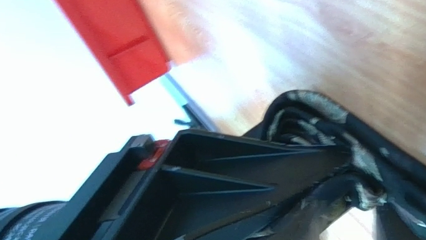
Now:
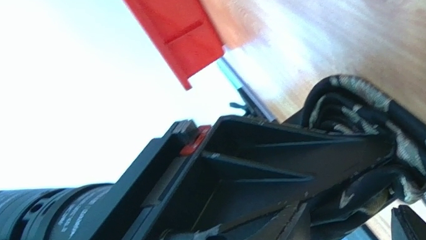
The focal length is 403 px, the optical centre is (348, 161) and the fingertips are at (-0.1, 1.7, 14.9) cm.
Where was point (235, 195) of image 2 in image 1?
[195, 207]
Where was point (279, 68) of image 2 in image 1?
[232, 86]
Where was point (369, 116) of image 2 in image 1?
[326, 128]
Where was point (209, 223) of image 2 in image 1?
[170, 235]
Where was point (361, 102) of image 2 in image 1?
[318, 115]
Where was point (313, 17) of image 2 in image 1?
[275, 41]
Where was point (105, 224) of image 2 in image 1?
[62, 239]
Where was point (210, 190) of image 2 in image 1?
[170, 203]
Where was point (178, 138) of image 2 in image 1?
[136, 153]
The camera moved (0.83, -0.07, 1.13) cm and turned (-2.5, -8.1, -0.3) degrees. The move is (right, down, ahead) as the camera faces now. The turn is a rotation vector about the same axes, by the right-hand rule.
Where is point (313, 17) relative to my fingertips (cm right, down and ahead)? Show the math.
In image 1: (275, 41)
Lens distortion: small
Corrected for the turn = (275, 41) rotated by (2.5, 8.1, 0.3) degrees = (333, 23)
Parallax in x = 333 - 313 = 20 px
Pixels from centre = 333 - 348 = -15 px
Depth = (focal length × move right - pixels from centre × move ahead) / parallax = (403 × 0.83 - (-15) × 1.13) / 20 = (334.49 - (-16.95)) / 20 = 351.44 / 20 = 17.6 cm
Right of the camera = (x - centre x) × depth / focal length = (313 - 348) × 17.6 / 403 = -1.5 cm
Down from the camera = (y - centre y) × depth / focal length = (17 - 161) × 17.6 / 403 = -6.3 cm
Offset = (right, down, depth) - fingertips = (-1.5, -6.3, 17.6) - (-0.1, 1.7, 14.9) = (-1.4, -8.0, 2.7) cm
Between the fingers? no
